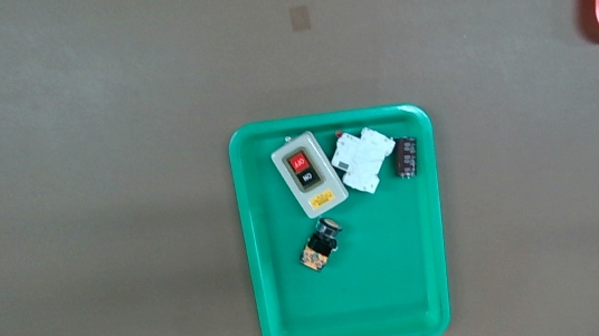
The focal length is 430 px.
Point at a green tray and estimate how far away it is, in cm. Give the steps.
Position in the image: (378, 296)
Opposite edges: (245, 244), (440, 218)
Size in the image = √((440 − 245)² + (244 − 218)²) = 197 px
Physical size ≈ 26.3 cm
Depth = focal length × physical size / size in the image = 430 × 26.3 / 197 = 57.4 cm
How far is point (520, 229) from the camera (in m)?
0.618
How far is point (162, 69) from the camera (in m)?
0.556
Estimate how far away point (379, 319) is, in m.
0.630
